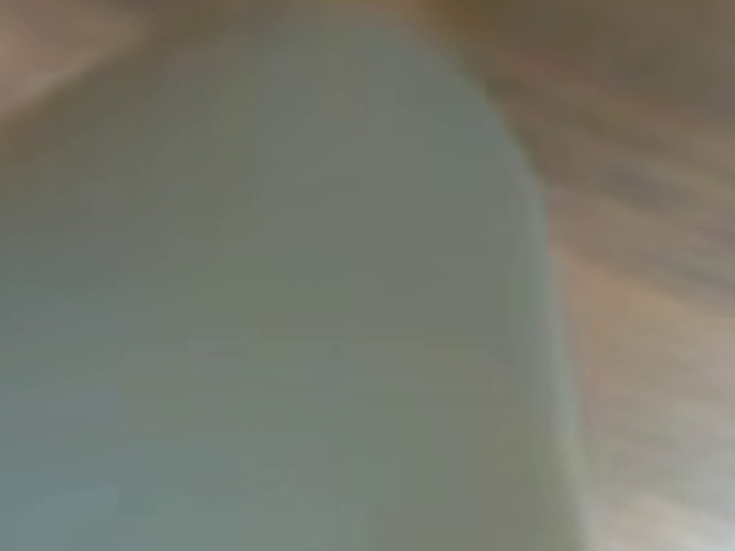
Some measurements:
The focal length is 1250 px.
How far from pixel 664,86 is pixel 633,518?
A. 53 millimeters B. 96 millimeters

B. 96 millimeters

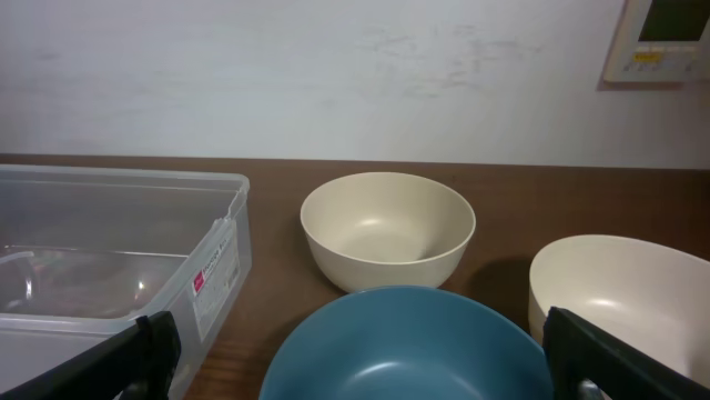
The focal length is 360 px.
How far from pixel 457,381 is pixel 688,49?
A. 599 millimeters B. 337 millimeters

A. 599 millimeters

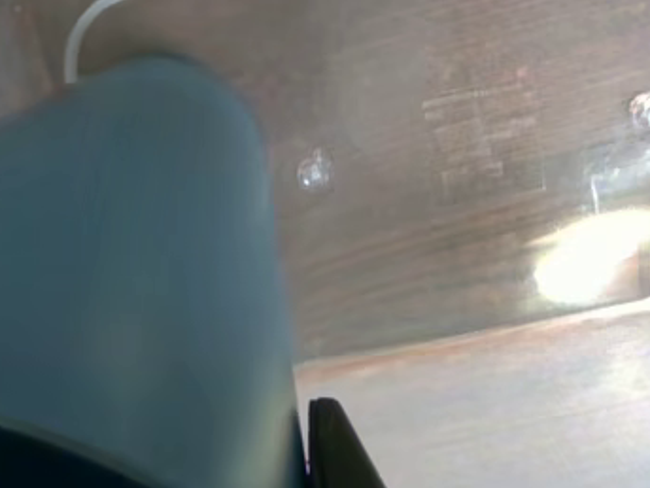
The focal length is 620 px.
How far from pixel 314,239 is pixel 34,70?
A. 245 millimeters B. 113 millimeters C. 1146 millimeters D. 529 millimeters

B. 113 millimeters

